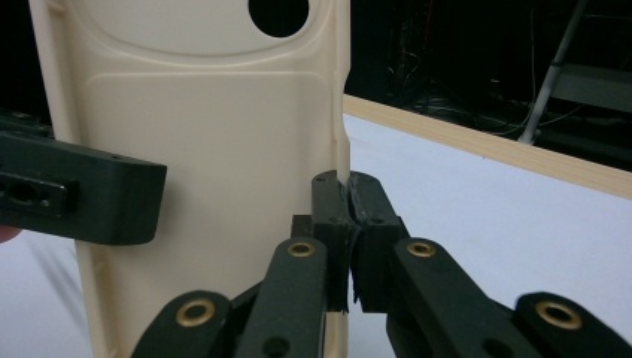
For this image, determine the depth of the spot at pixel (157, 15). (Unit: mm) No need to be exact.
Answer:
83
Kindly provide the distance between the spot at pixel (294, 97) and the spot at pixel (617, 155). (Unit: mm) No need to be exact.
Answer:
1948
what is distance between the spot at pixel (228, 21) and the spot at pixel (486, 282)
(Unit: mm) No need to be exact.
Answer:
245
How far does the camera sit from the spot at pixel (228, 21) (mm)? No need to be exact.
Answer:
81
